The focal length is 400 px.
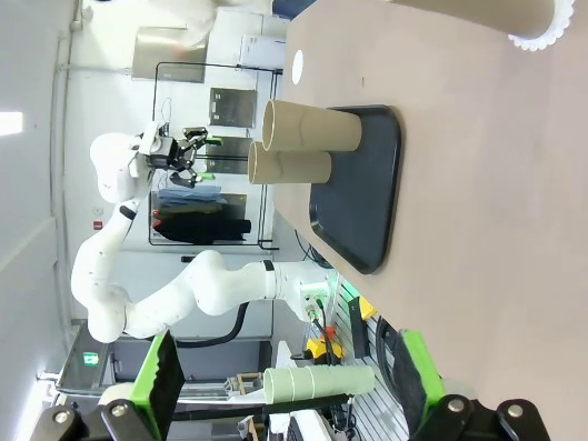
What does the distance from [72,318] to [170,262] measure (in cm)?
153.5

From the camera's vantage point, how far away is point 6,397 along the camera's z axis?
246.5 centimetres

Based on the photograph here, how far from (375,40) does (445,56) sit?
0.681ft

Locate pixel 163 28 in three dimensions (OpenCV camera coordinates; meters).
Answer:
(-1.395, -2.096, 3.889)

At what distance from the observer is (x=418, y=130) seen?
1.688ft

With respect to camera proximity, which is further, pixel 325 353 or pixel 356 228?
pixel 325 353

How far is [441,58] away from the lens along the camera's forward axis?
1.490ft

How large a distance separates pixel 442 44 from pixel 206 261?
0.826 m

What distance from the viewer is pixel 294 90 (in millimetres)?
1102

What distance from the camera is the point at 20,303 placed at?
281.8 cm

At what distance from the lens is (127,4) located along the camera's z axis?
373.2cm

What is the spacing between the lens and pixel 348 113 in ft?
2.196

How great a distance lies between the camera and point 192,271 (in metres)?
1.068

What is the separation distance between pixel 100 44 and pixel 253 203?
249.9cm

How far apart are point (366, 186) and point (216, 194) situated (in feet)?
12.604

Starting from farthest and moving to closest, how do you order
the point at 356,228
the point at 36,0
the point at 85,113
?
the point at 85,113 > the point at 36,0 > the point at 356,228

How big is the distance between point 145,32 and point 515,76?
4.373 metres

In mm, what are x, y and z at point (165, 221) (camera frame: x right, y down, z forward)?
(-1384, 8, 4191)

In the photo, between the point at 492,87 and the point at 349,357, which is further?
the point at 349,357

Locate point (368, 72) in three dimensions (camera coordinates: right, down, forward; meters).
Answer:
(0.128, -0.252, 0.651)

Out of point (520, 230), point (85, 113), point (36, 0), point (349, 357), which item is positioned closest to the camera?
point (520, 230)

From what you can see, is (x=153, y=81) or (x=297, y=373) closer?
(x=297, y=373)

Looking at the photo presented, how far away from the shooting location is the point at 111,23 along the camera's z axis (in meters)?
3.727
